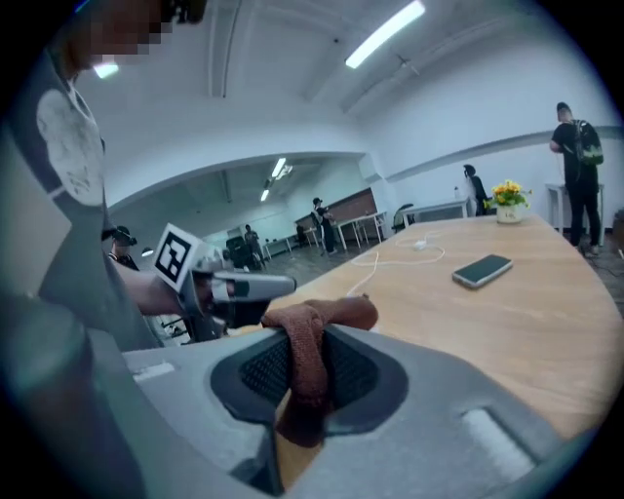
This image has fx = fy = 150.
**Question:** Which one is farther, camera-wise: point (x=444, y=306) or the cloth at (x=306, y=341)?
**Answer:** point (x=444, y=306)

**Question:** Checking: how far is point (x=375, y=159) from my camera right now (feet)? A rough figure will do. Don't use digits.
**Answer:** nine feet

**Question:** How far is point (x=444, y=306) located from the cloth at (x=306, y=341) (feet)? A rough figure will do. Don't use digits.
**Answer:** one foot

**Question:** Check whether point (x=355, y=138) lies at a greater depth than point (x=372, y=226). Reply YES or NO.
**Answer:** NO

